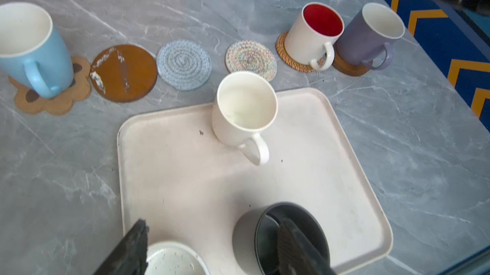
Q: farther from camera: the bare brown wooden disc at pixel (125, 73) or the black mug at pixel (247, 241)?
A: the bare brown wooden disc
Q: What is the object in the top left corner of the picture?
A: It is a light blue mug with a handle.
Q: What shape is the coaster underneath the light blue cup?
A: Like a flower
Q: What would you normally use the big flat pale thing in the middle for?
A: Carrying or holding items
